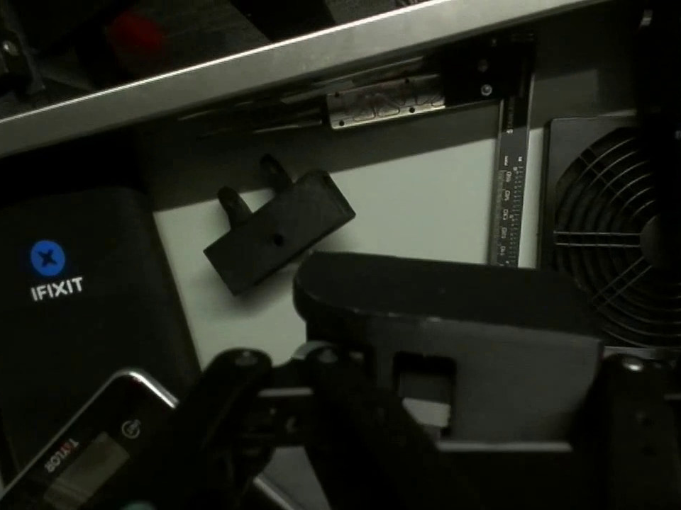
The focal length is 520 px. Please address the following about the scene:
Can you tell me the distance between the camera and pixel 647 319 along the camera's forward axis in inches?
10.86

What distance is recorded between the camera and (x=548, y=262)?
281 mm

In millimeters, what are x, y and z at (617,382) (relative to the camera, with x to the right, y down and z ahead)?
(59, 27, 111)

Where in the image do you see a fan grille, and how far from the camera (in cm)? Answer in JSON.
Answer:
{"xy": [623, 227], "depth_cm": 27.5}

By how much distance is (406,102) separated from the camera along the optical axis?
0.278 m

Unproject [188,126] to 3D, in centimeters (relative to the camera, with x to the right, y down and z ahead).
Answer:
(-9.0, -7.6, 30.8)

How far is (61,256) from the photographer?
303mm

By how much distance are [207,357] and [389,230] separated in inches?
5.50

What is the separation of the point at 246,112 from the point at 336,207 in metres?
0.078

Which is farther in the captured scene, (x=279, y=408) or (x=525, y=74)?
(x=525, y=74)

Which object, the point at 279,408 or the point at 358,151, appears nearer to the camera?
the point at 279,408

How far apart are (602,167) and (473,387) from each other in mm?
203

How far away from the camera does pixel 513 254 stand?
0.940 ft

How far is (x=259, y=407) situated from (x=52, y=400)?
266 millimetres

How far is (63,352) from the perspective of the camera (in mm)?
311

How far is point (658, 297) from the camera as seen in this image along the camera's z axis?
0.273 m

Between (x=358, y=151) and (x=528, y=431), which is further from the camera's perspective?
(x=358, y=151)

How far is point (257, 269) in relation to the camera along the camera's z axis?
0.279 meters
